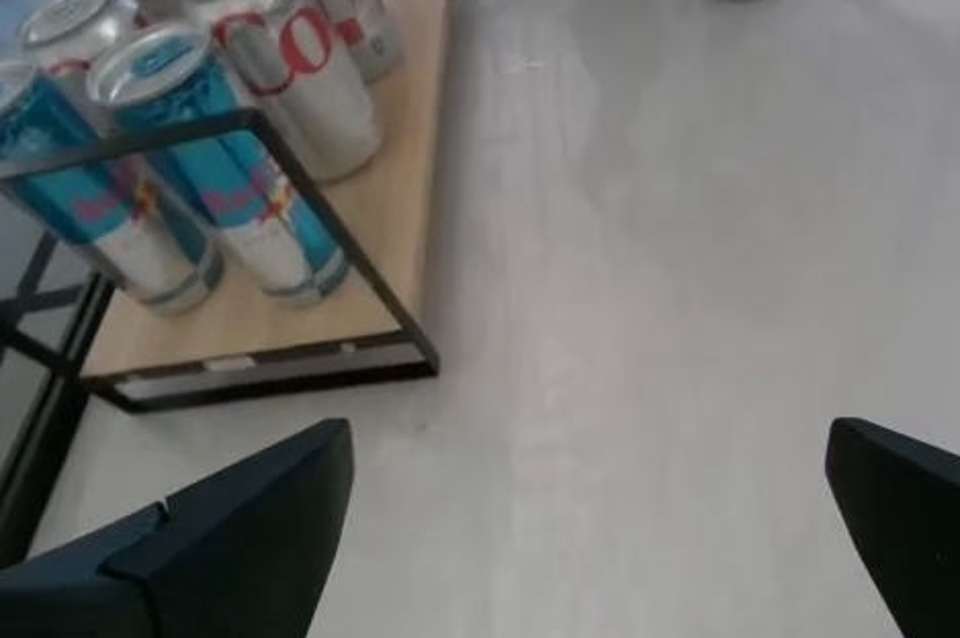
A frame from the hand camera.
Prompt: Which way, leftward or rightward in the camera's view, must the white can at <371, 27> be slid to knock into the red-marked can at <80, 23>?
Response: leftward

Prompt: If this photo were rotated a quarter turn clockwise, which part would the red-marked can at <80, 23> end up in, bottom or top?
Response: top

